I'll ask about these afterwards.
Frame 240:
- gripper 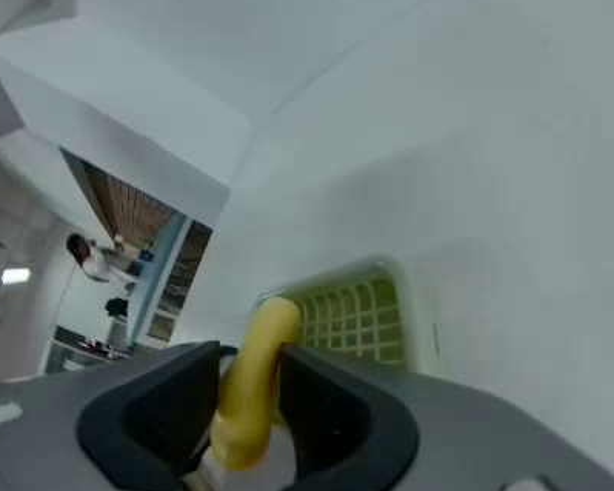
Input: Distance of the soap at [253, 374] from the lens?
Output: About 9.7 cm
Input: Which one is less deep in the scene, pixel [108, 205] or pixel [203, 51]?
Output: Pixel [203, 51]
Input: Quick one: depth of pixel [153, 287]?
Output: About 97.5 cm
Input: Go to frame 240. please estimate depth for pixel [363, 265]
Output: About 11.7 cm
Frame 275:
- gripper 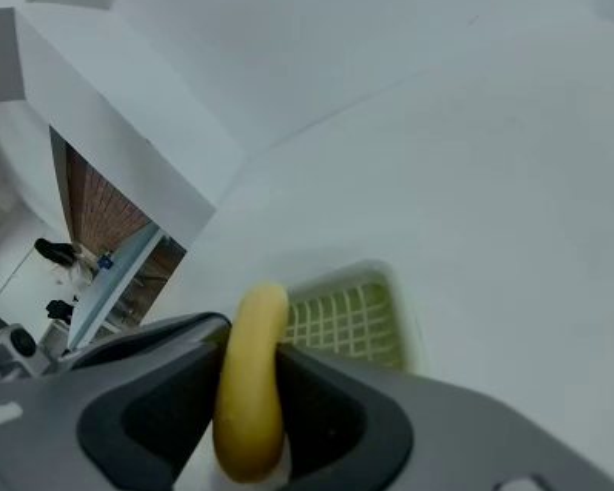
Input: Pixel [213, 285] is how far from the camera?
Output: About 29.5 cm
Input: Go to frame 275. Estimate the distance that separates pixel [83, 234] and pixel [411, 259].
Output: About 394.2 cm
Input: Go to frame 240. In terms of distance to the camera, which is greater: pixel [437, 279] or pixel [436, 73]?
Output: Pixel [436, 73]
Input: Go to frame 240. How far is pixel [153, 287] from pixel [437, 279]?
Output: About 119.6 cm
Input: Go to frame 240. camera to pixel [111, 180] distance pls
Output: About 114.1 cm
